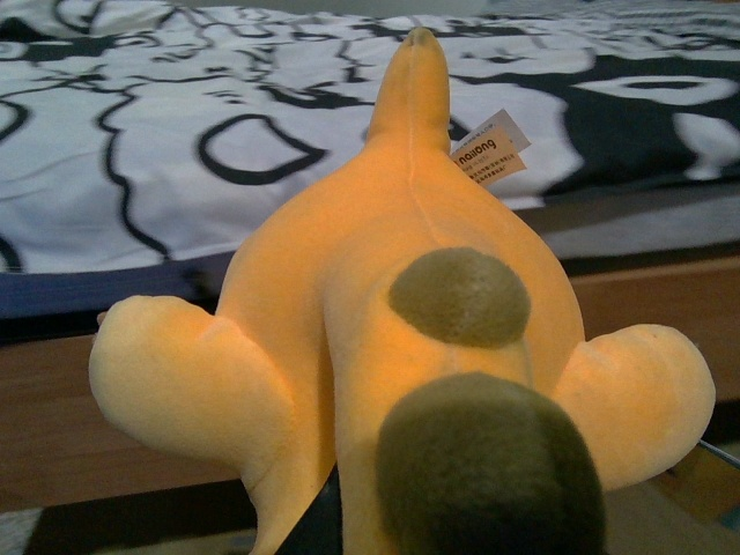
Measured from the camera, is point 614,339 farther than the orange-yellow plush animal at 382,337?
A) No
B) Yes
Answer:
B)
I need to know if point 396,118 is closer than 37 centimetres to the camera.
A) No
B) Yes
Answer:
B)
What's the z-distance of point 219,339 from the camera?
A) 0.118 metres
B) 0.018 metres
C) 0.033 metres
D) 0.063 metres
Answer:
A)
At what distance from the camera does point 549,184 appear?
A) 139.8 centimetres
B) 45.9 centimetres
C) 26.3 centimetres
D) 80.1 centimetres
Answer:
C)
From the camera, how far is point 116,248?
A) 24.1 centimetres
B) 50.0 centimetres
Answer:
A)
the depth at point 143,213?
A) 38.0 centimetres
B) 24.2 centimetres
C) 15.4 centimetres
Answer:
B)
